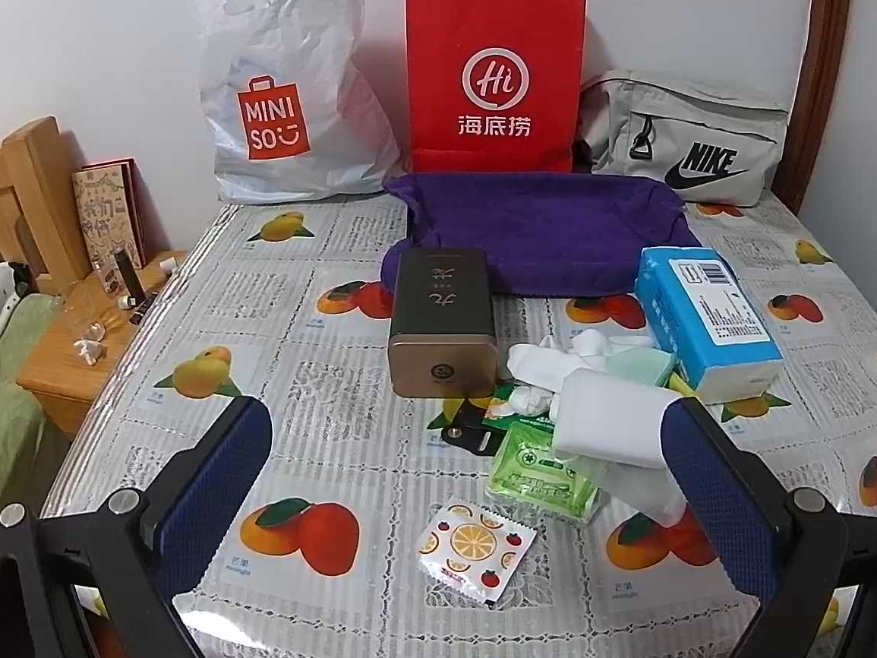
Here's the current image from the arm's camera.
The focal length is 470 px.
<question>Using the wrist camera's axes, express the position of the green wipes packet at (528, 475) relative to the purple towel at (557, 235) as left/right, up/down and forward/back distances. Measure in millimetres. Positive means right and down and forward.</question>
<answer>(-69, 175, -270)</answer>
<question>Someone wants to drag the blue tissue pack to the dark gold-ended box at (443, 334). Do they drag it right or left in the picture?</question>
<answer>left</answer>
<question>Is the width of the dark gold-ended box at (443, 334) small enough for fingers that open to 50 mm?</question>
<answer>Nope</answer>
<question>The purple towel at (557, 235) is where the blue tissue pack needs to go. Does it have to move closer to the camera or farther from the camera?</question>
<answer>farther</answer>
